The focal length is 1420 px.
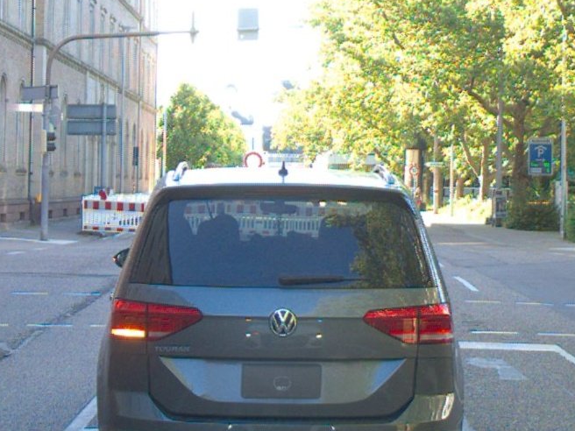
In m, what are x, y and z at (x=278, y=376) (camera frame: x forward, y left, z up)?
(6.09, 0.04, -0.66)

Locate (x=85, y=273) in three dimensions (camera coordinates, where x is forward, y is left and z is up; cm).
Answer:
(2359, 336, -93)

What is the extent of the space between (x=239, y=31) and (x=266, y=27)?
734mm

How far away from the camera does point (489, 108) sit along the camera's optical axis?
6120cm

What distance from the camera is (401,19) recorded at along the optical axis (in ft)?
205

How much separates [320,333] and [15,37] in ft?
129

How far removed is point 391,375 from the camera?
615cm

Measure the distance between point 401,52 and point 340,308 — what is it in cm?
5885

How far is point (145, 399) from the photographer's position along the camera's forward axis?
624 cm

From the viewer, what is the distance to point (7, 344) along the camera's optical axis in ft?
45.3

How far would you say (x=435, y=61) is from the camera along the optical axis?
202 ft

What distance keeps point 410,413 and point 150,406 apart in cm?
113

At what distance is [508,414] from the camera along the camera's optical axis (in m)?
9.78

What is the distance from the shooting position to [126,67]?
72.3 meters

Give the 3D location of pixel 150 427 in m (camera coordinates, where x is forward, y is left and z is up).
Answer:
(6.08, 0.58, -0.86)

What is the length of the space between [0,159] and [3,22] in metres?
4.19

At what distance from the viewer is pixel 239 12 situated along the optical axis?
127 feet
